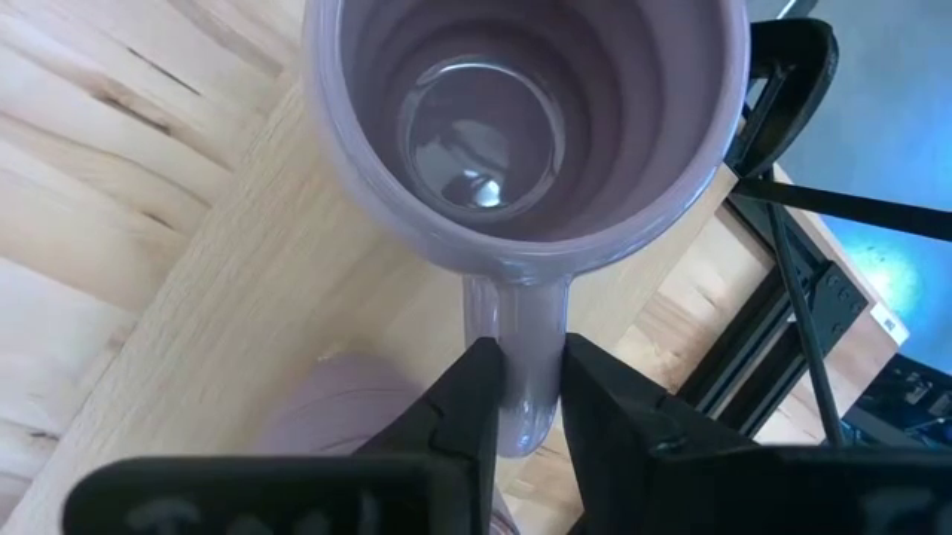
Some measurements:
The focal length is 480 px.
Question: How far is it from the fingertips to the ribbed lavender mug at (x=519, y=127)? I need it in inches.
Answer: 3.1 inches

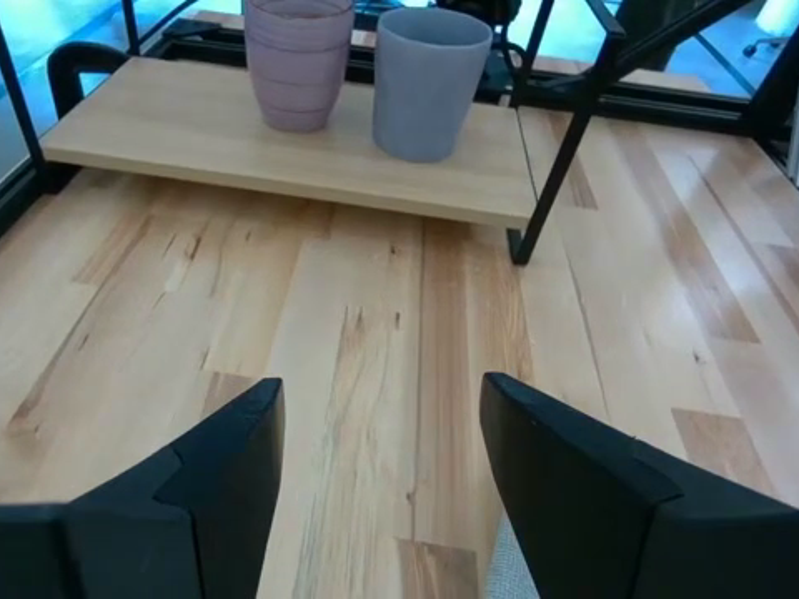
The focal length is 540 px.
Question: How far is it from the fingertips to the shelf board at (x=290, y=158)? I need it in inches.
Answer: 14.2 inches

